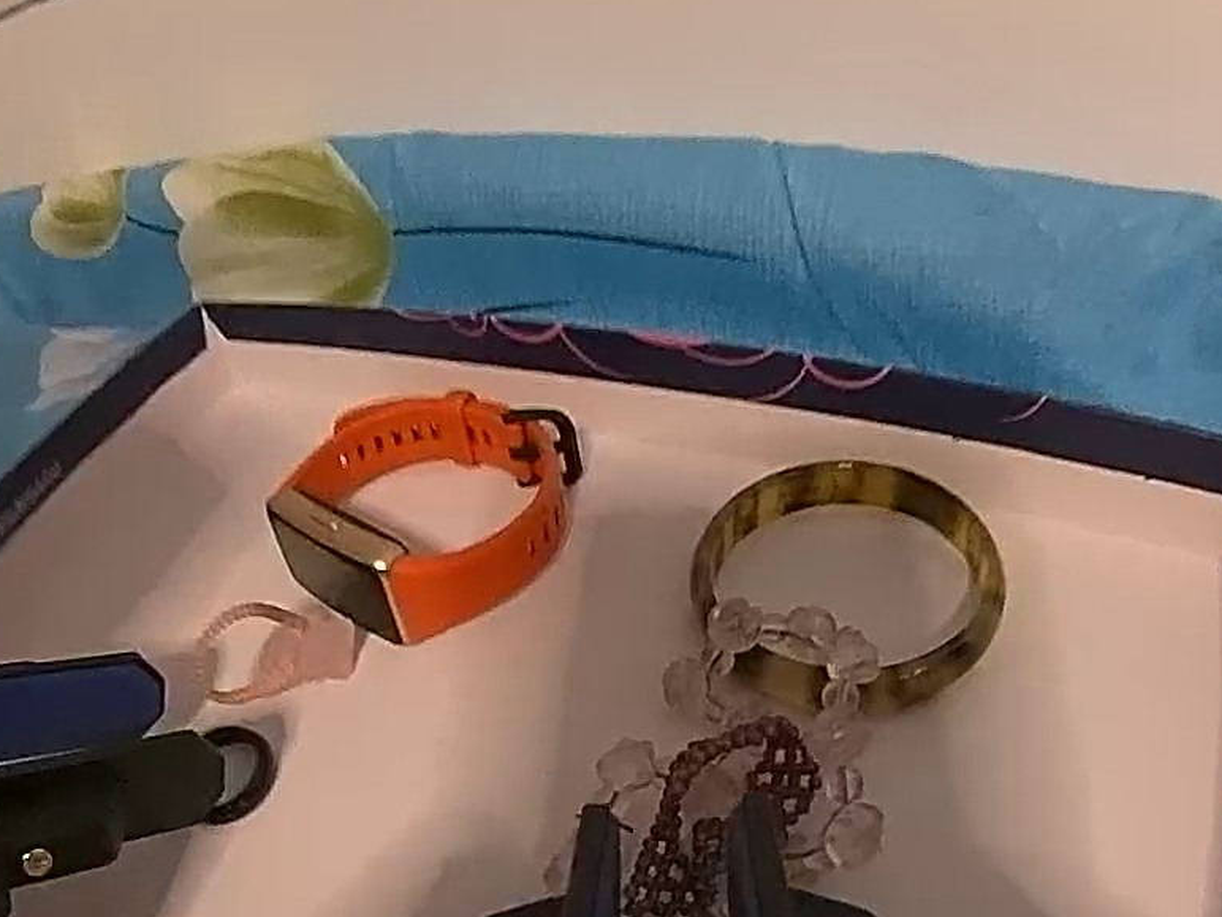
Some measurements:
Any idea how wide the orange watch is? Answer in m. 0.070
Give me the depth of the orange watch. Answer in m. 0.185
